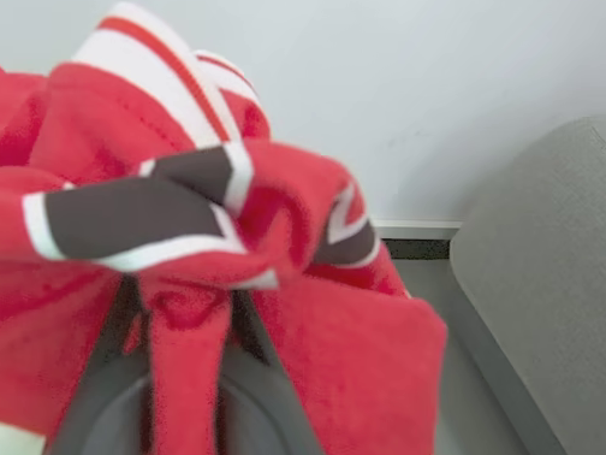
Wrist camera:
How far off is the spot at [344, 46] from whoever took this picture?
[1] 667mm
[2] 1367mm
[1]
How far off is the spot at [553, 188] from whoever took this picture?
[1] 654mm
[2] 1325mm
[1]
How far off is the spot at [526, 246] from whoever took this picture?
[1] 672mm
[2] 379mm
[1]
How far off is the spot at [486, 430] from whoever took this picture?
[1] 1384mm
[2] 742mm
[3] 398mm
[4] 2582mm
[2]
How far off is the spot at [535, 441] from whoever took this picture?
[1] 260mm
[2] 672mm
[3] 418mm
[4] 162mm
[2]
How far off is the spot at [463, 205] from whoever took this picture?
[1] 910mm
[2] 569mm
[1]
